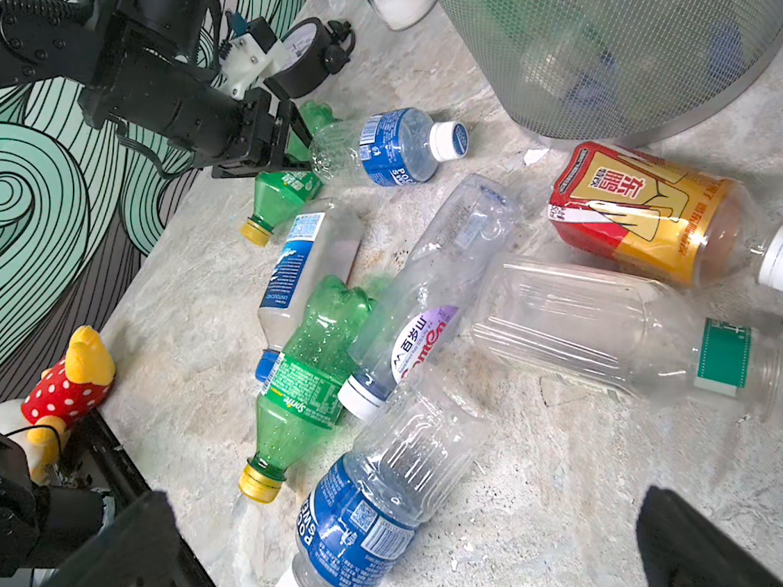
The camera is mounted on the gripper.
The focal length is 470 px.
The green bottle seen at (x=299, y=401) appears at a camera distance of 33.6 centimeters.
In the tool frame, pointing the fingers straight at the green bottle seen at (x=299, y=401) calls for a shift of 7.1 centimeters left and 15.6 centimeters down.
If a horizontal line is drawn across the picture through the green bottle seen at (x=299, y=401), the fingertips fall below it.
